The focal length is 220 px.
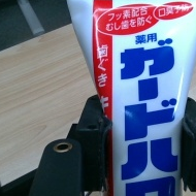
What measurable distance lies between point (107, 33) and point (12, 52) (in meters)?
0.35

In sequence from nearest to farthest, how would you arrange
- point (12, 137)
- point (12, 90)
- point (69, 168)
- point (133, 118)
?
1. point (69, 168)
2. point (133, 118)
3. point (12, 137)
4. point (12, 90)

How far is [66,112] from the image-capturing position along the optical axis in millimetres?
314

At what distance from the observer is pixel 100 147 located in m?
0.08

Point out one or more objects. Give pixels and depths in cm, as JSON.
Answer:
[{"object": "white toothpaste tube", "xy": [145, 78], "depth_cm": 8.0}]

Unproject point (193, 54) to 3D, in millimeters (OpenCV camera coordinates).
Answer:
(35, -16, 79)

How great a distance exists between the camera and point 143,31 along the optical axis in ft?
0.25

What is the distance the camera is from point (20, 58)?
37.8 centimetres

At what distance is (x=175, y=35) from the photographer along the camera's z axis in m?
0.08

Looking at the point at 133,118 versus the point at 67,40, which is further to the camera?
the point at 67,40

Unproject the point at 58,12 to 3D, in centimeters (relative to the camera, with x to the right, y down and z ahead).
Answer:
(-25.7, -55.9, 149.6)

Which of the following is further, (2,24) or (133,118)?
(2,24)

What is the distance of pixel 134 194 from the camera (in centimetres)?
8.5

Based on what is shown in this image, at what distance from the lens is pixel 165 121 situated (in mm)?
82

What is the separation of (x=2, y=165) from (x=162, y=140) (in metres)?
0.25

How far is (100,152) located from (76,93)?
256 millimetres

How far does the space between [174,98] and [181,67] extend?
1.2 cm

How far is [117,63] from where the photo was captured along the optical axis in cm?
8.0
